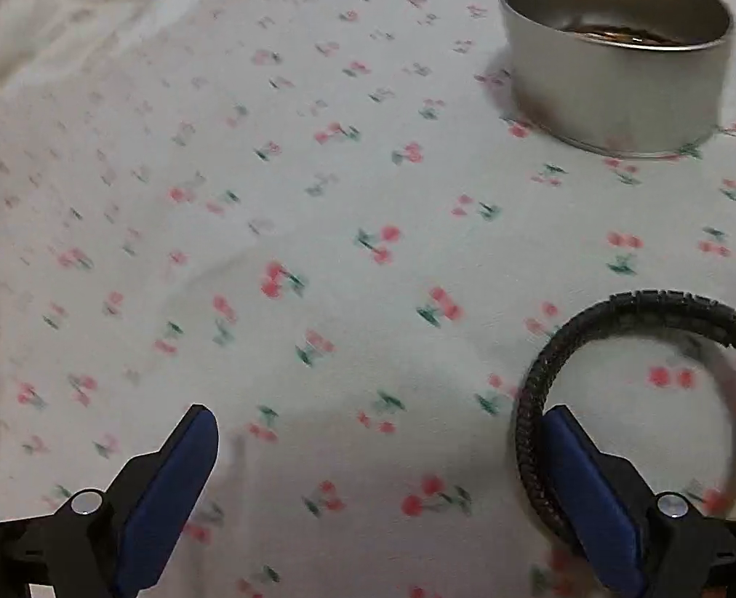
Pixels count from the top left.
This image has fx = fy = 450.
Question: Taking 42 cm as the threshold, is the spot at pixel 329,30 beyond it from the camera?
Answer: no

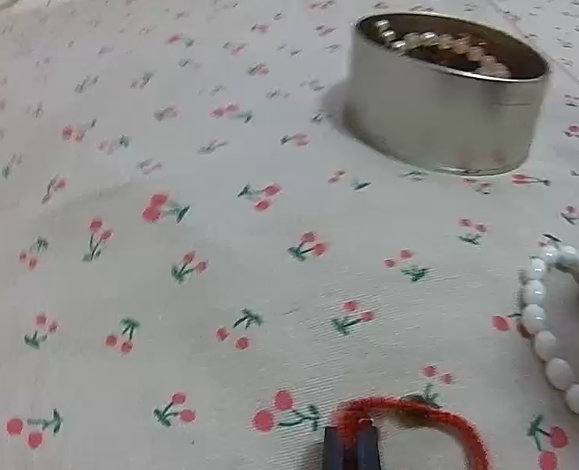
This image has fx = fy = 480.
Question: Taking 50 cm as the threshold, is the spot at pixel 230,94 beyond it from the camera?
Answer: no

